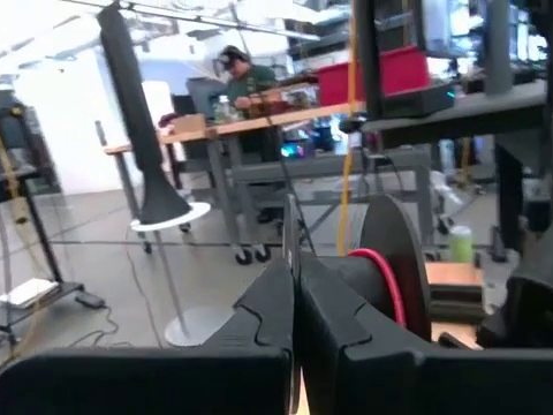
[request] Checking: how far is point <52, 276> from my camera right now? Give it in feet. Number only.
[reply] 8.6
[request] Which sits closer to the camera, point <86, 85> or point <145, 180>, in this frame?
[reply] point <145, 180>
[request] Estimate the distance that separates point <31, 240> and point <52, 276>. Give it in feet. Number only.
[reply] 1.1
